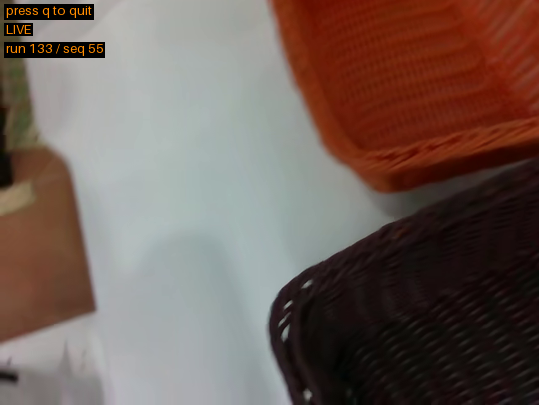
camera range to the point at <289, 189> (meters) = 0.42
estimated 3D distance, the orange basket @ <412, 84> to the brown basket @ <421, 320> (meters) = 0.20
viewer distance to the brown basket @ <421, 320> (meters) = 0.35
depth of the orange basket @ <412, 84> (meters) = 0.44
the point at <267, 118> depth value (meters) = 0.45
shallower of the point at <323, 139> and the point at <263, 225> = point at <323, 139>
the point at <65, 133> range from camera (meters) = 0.48
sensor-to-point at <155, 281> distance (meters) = 0.40
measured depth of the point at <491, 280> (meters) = 0.36
